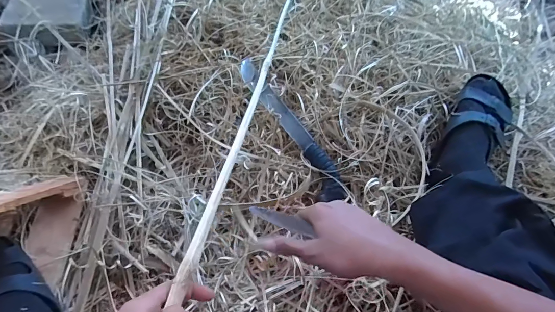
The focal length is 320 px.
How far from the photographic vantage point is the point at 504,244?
388 mm

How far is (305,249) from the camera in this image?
323mm

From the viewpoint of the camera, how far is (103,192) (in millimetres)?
629

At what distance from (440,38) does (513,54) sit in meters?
0.182

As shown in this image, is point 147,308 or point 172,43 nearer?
point 147,308

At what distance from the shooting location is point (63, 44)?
793 millimetres

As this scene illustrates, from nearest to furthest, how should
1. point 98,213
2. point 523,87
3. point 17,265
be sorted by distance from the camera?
point 17,265 → point 98,213 → point 523,87

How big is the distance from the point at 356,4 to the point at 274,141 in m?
0.393

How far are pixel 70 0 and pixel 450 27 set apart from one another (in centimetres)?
102.2

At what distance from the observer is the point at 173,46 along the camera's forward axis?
2.548ft

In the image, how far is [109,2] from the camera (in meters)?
0.870

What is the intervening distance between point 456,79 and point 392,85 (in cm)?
13.9

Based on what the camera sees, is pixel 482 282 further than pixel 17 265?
No

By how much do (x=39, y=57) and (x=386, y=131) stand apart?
0.833 m

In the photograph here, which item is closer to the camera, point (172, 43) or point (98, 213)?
point (98, 213)

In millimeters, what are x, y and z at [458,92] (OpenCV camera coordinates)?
(371, -130, 650)

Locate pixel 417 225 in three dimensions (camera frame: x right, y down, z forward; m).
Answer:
(0.228, 0.113, 0.516)

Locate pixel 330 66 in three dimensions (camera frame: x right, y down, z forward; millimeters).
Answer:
(115, -196, 689)

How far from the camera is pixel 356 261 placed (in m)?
0.292

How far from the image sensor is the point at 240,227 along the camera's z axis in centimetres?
60.6

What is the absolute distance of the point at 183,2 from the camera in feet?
2.688

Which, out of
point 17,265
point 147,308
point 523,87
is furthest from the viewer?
point 523,87

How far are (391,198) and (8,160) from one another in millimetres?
808
